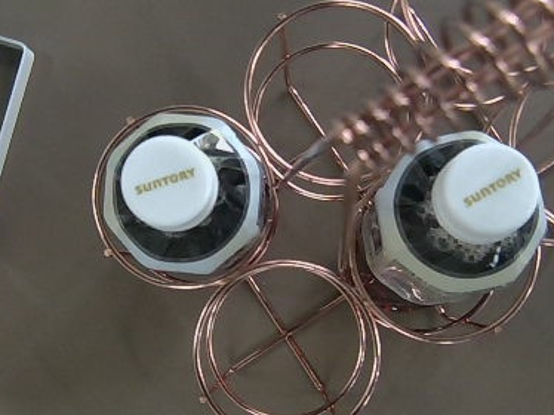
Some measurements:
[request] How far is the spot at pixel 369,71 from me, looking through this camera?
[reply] 444 mm.
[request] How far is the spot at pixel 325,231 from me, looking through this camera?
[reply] 440 mm.
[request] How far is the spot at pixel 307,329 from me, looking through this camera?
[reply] 436 mm.
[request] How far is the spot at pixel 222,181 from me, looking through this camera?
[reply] 276 mm.
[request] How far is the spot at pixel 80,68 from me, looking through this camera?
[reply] 457 mm.
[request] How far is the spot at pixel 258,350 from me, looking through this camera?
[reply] 436 mm.
